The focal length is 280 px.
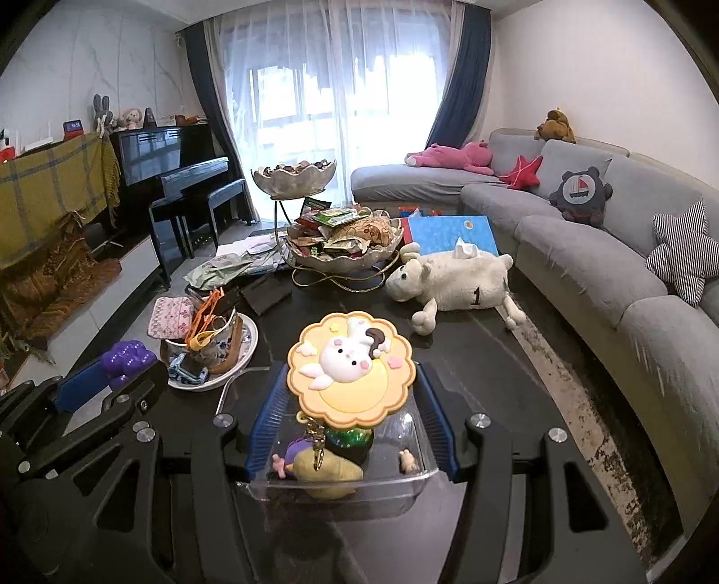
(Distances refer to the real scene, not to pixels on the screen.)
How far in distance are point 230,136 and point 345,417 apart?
2806 millimetres

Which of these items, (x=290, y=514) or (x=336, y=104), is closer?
(x=290, y=514)

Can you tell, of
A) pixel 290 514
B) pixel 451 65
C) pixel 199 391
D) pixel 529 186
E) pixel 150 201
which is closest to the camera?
pixel 290 514

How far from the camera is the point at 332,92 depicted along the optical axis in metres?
2.15

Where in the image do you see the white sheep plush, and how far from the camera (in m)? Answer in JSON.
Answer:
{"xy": [454, 279], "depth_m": 0.512}

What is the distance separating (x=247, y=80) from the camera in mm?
2005

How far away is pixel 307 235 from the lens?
64.9 centimetres

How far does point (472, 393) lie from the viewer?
0.37 metres

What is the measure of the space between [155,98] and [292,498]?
276.5cm

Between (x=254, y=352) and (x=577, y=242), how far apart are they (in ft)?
3.72

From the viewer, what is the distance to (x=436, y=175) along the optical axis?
181.0 cm

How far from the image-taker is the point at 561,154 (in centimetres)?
127.2

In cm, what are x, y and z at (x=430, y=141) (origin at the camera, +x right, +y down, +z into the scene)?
(76.6, -146.4, 231.6)

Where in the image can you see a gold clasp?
(317,442)

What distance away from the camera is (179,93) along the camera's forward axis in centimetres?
173.6

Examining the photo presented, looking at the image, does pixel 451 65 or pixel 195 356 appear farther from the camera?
pixel 451 65

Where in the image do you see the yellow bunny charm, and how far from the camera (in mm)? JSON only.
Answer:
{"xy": [351, 368], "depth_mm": 113}

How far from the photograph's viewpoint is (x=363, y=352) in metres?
0.12

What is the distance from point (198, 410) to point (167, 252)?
1880mm

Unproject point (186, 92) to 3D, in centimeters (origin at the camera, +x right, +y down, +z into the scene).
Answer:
(-164.6, -198.9, 182.5)
